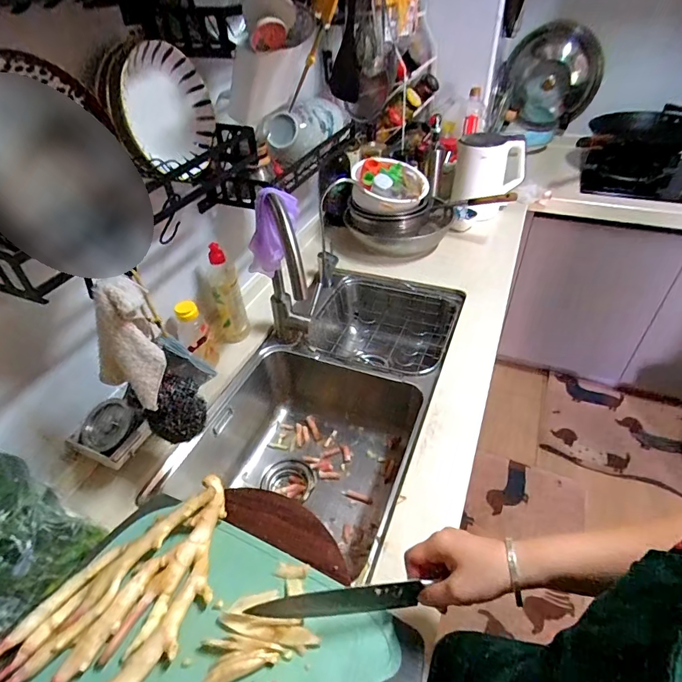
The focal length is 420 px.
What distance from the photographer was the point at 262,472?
90.4 centimetres

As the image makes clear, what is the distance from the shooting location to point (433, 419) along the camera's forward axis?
0.755 metres

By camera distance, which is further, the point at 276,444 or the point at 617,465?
the point at 617,465

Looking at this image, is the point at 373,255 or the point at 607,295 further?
the point at 607,295

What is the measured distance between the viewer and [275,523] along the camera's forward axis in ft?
1.887

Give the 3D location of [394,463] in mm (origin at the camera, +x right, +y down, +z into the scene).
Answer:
(113, 258, 895)

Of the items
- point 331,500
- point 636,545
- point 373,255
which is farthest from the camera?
point 373,255

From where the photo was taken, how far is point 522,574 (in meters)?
0.402

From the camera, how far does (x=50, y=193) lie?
0.466m

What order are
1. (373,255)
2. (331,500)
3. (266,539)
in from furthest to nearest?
(373,255), (331,500), (266,539)

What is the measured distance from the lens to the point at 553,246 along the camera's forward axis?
1504 mm

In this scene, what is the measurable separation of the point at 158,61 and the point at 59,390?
51.7 cm

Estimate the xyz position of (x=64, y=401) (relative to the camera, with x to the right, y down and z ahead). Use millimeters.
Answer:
(-446, 98, 684)

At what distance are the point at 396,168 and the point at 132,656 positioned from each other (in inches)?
45.02

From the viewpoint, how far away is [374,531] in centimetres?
80.3

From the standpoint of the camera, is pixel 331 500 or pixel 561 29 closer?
pixel 331 500

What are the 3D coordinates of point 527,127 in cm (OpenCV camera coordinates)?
(75.5, -86.8, 171.9)

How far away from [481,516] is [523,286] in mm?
883

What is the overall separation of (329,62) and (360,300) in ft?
2.037

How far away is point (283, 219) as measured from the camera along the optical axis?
633 millimetres

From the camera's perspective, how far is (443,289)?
104.9cm

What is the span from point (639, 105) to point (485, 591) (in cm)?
201.7

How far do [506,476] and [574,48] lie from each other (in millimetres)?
1709
